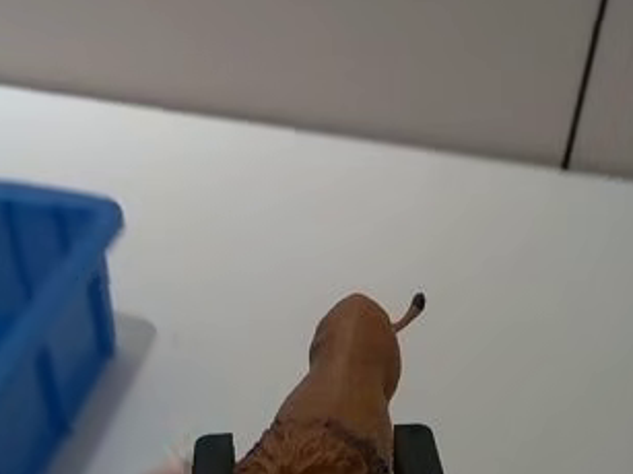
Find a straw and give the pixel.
No straw in this image.
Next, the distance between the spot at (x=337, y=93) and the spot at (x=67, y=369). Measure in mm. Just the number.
280
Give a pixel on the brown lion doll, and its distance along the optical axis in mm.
(x=324, y=439), 160 mm
